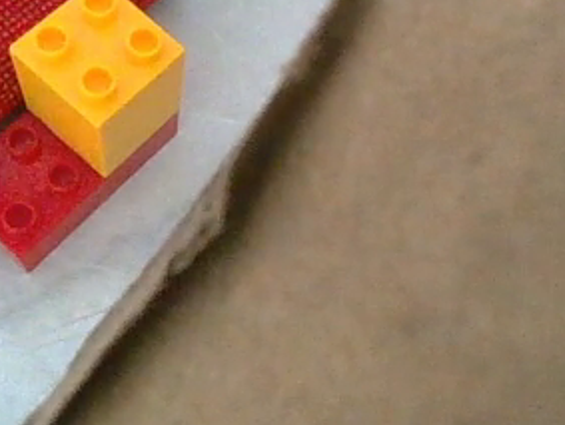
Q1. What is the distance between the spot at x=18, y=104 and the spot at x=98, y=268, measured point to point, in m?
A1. 0.054

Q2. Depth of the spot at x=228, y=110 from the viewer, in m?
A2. 0.265

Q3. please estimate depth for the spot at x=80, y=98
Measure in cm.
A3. 19.6

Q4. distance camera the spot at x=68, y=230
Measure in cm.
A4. 23.9

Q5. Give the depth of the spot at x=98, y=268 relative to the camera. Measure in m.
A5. 0.243

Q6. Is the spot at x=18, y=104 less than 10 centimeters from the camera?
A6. No.

